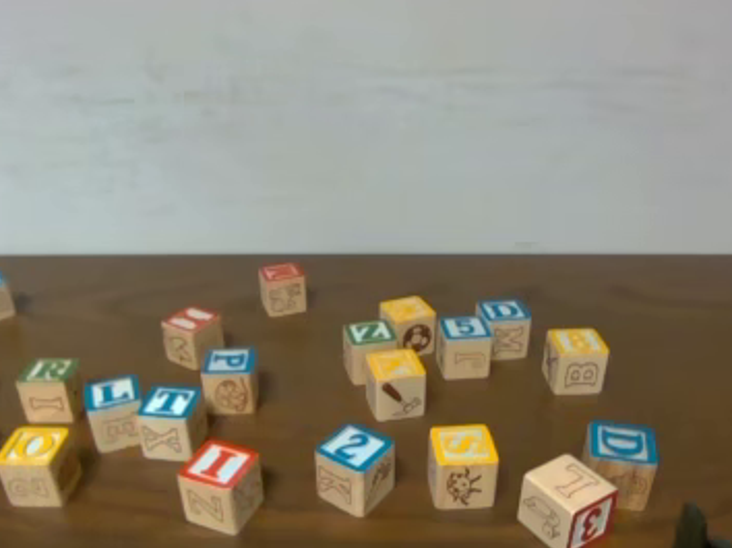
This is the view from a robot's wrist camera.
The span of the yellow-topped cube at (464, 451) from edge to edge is three centimetres.
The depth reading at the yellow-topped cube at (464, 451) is thirty-three centimetres.
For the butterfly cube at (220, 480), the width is four centimetres.
